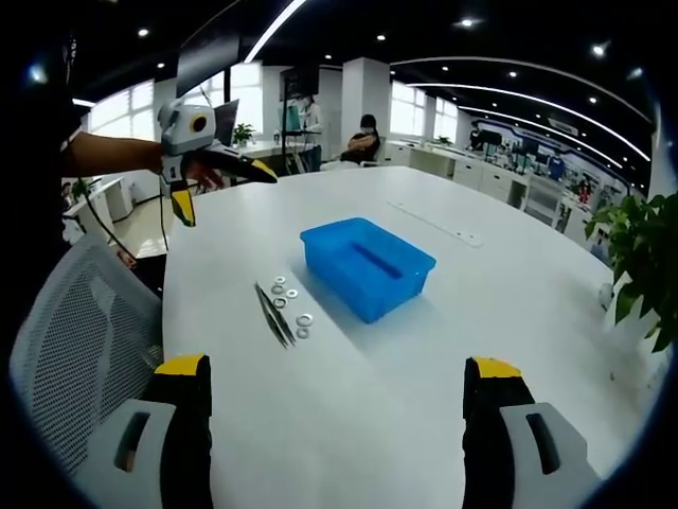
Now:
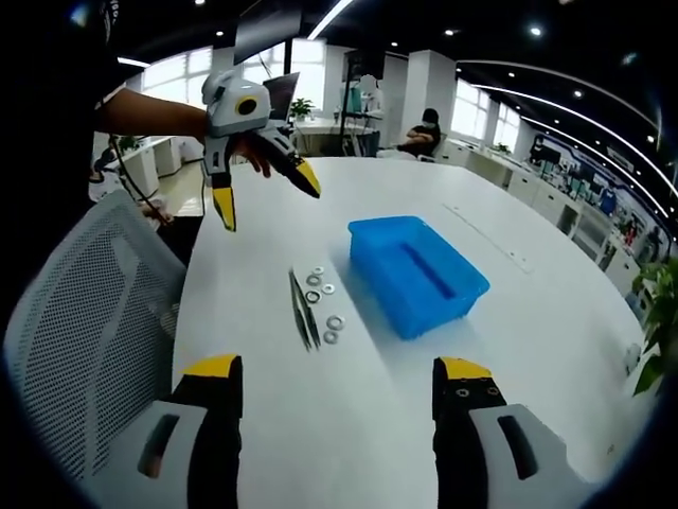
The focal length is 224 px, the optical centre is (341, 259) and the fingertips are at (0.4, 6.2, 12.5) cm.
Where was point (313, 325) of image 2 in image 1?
[285, 325]
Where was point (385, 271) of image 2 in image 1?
[340, 270]
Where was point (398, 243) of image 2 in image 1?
[349, 244]
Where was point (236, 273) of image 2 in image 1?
[205, 294]
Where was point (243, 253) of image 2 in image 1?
[208, 276]
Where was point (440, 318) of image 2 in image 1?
[395, 299]
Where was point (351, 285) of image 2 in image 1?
[311, 287]
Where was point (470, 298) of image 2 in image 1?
[419, 276]
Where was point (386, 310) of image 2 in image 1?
[347, 302]
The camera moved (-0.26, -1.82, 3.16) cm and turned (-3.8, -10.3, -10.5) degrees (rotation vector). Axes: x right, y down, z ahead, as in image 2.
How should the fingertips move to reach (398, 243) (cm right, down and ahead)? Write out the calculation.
Same point in image 1: (349, 244)
Lens distortion: small
Without the rotation = (349, 244) rotated by (3.8, 10.3, 10.5) degrees = (394, 234)
Parallax in y = 234 - 243 = -9 px, too small to triangulate
Estimated depth ~ 35.2 cm
Right of the camera ~ 9.2 cm
Down from the camera ~ -2.5 cm
Offset = (right, down, depth) - fingertips = (9.2, -2.5, 35.2) - (0.4, 6.2, 12.5) = (8.8, -8.7, 22.7) cm
Between the fingers? no
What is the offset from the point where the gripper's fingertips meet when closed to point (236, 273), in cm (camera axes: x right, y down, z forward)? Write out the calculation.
Same point in image 1: (205, 294)
Lens distortion: too large to triangulate
Estimated depth ~ 28.0 cm
Right of the camera ~ -14.2 cm
Down from the camera ~ 1.9 cm
Offset = (right, down, depth) - fingertips = (-14.2, 1.9, 28.0) - (0.4, 6.2, 12.5) = (-14.6, -4.3, 15.5) cm
Between the fingers? no
